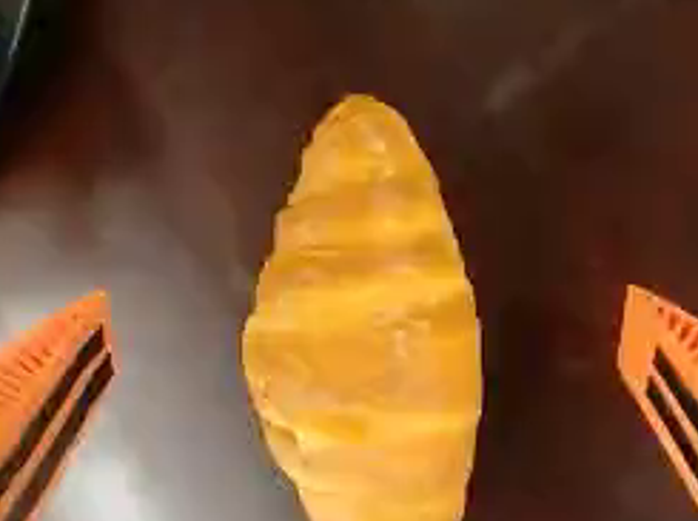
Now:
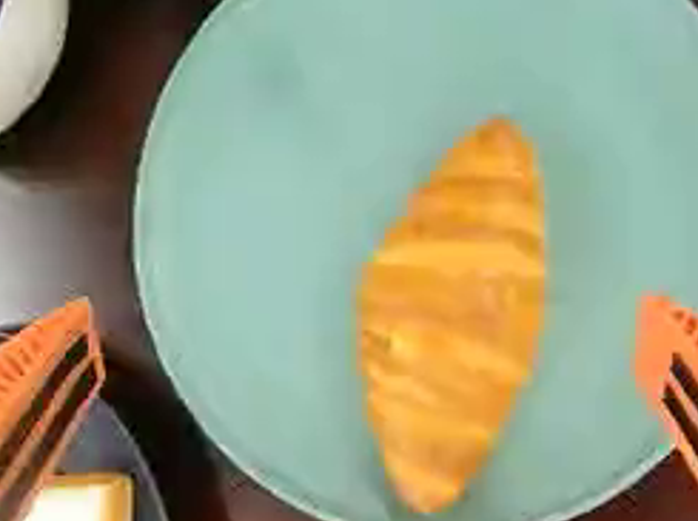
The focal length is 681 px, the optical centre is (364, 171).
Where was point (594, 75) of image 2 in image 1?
out of view
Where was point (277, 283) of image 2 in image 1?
out of view
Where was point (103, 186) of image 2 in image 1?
out of view
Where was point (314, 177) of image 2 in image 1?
out of view
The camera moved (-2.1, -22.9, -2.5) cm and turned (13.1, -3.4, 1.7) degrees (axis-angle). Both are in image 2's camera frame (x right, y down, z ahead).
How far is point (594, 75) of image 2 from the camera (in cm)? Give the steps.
In image 1: out of view, so can't triangulate
Estimated depth ≈ 26.6 cm
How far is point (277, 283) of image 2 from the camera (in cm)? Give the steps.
In image 1: out of view, so can't triangulate
Estimated depth ≈ 29.5 cm
